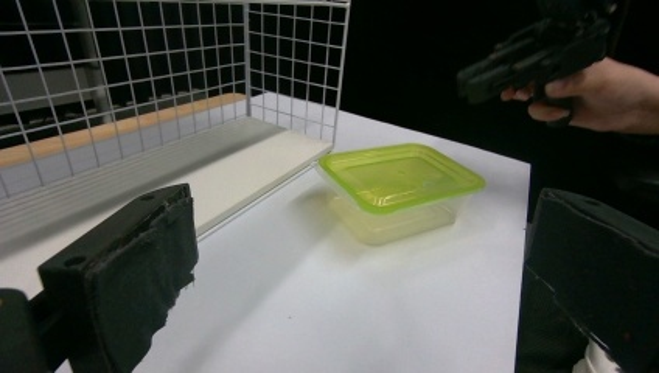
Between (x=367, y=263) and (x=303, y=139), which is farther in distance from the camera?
(x=303, y=139)

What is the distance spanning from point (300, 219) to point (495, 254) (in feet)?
0.62

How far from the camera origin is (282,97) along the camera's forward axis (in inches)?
26.50

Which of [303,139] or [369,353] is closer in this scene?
[369,353]

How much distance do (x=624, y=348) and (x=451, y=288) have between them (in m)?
0.22

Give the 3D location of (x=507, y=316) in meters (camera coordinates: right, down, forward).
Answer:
(0.136, 0.099, 0.257)

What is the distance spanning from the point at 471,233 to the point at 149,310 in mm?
334

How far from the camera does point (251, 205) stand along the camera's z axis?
0.34 meters

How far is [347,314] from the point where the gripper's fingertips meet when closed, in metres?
0.15

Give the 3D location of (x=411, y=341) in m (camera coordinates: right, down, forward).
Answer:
(0.056, 0.105, 0.230)

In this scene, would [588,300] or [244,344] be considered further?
[244,344]

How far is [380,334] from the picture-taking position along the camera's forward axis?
232 mm

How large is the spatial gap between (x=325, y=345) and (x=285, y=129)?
340 mm

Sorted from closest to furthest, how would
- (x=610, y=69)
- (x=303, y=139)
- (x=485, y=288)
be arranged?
(x=485, y=288), (x=610, y=69), (x=303, y=139)

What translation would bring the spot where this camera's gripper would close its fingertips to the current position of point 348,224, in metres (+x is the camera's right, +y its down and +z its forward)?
(0.010, 0.030, 0.225)

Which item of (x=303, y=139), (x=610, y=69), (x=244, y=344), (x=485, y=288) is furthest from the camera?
(x=303, y=139)

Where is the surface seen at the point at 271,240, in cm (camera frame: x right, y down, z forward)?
(-5.3, 4.8, 30.4)

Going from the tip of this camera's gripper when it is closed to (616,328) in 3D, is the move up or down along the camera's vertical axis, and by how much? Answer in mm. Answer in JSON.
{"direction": "down", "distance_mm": 20}

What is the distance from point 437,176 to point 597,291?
0.29 m

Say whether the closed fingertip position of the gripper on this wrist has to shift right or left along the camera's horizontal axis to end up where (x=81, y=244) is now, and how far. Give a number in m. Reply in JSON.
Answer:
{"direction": "left", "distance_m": 0.054}

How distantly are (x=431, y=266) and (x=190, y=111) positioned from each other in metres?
0.43

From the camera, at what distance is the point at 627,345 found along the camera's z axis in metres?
0.06

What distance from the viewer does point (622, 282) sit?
2.51 inches

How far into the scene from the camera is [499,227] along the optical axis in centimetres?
36.2

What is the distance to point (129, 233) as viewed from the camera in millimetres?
64

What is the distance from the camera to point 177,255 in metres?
0.08

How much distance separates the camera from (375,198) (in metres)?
0.30
